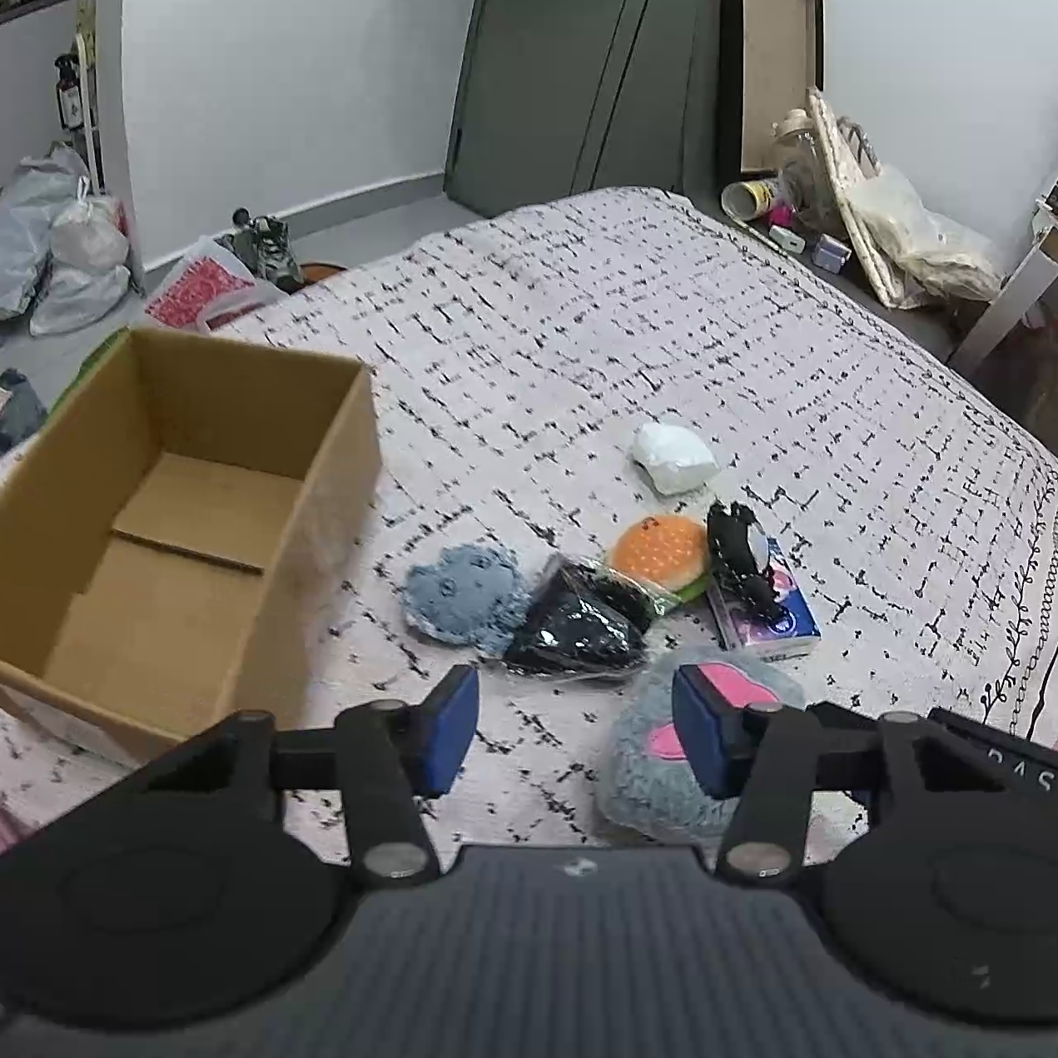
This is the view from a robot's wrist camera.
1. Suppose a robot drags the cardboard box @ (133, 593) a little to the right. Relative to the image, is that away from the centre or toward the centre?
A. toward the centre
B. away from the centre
A. toward the centre
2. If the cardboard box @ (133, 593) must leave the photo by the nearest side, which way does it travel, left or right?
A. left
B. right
A. left
